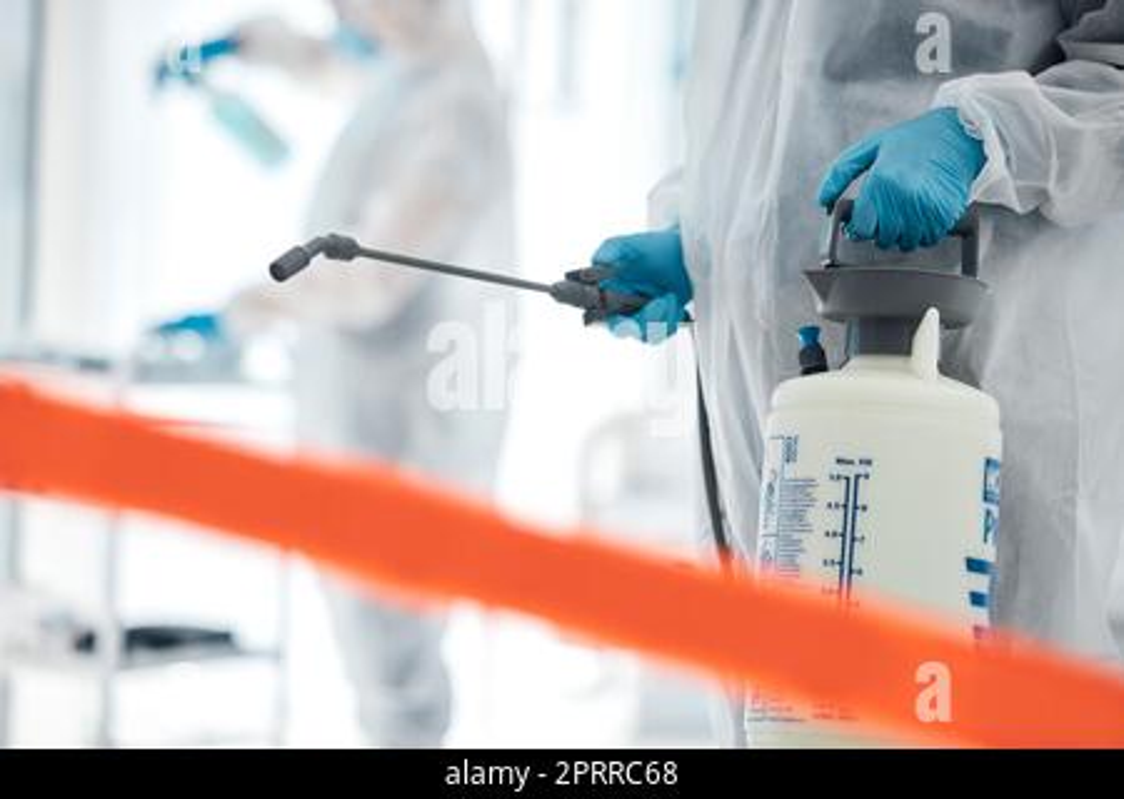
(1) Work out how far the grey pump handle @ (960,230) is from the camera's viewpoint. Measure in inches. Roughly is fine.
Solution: 79 in.
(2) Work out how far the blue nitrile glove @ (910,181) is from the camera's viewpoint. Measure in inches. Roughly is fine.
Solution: 75 in.
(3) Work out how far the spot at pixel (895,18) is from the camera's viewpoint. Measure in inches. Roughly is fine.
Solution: 83 in.
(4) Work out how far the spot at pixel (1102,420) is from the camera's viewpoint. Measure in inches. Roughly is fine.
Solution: 83 in.
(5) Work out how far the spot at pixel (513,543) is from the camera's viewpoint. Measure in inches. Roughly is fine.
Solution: 61 in.
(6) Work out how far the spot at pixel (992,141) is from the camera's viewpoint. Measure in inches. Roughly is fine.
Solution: 78 in.
